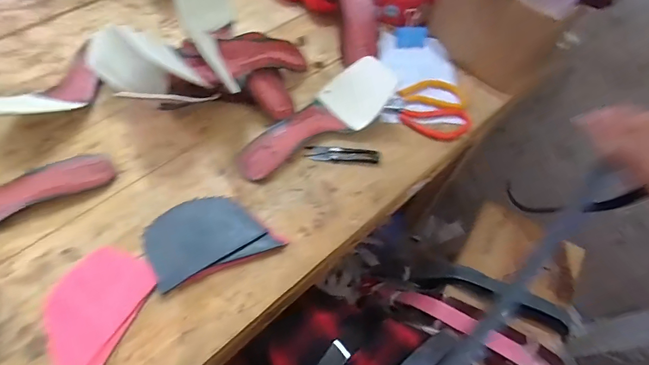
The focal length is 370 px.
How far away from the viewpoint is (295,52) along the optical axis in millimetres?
590

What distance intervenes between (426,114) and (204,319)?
1.391 feet

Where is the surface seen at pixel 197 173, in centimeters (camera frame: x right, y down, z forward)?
(-17.0, -1.2, 49.3)

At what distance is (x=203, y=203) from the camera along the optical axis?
1.504 feet

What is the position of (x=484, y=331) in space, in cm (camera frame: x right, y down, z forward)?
(25.2, 23.4, 58.2)

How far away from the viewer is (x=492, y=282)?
2.014ft

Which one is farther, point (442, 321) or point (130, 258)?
point (442, 321)

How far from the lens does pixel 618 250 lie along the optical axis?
0.86 meters

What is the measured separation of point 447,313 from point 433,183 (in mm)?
417

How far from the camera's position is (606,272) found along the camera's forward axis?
36.23 inches

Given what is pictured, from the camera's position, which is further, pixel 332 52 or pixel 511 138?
pixel 511 138

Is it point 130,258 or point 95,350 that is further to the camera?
point 130,258

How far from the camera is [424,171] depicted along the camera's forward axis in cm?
53.0

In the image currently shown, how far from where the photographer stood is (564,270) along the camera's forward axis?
26.60 inches

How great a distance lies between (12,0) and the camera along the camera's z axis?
0.65 metres

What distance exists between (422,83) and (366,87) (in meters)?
0.14

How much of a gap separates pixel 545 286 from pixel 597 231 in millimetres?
358

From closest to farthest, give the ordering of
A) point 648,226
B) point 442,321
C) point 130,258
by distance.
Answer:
1. point 130,258
2. point 442,321
3. point 648,226

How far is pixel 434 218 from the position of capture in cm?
125.2

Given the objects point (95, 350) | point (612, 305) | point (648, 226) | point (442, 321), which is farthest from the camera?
point (612, 305)

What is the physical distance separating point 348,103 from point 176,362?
0.39 metres

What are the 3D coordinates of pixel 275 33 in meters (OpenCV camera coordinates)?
(-0.086, -0.263, 0.651)

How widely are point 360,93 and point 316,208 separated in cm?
18.1
